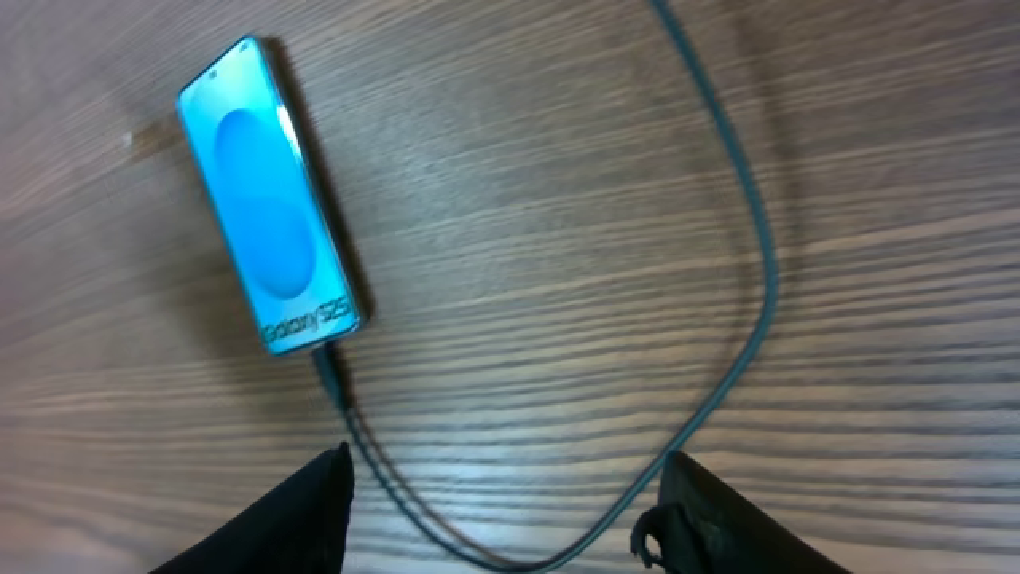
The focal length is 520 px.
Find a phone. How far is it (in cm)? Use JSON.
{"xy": [239, 121], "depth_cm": 24.5}
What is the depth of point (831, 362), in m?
0.168
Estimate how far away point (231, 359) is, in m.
0.293
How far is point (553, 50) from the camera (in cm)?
18.6
